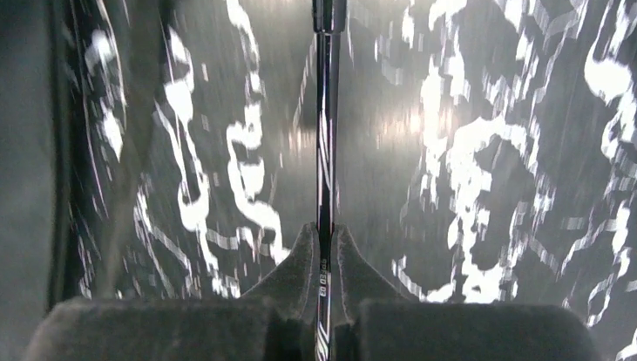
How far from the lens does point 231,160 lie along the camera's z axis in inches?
9.24

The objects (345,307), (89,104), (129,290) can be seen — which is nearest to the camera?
(345,307)

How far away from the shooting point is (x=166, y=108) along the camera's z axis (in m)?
0.222

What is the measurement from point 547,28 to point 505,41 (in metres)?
0.022

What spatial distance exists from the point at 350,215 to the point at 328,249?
127 mm

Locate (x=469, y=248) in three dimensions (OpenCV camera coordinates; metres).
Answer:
(0.104, 0.047, 0.256)

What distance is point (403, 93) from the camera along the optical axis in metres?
0.214

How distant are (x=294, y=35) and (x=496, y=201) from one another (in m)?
0.163

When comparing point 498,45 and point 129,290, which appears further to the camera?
point 129,290

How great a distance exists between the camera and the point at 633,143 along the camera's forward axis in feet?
0.724

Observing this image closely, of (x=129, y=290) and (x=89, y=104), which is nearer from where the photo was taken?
(x=89, y=104)

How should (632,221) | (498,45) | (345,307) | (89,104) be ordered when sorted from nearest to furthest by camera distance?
(345,307) < (498,45) < (89,104) < (632,221)

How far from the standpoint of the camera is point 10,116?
0.227 metres

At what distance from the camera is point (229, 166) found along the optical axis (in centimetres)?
23.7

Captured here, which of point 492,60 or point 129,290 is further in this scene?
point 129,290

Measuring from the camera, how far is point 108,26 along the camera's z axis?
0.205m

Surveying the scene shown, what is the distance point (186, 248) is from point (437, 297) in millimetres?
185

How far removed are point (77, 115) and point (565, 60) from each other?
281 mm

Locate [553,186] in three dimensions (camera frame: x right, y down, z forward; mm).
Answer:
(151, 4, 235)

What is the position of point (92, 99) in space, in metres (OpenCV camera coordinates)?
(-0.131, -0.047, 0.222)

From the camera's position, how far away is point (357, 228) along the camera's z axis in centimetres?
25.2

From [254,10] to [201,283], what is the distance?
0.619 feet

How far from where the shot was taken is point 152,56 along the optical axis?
21.0 centimetres
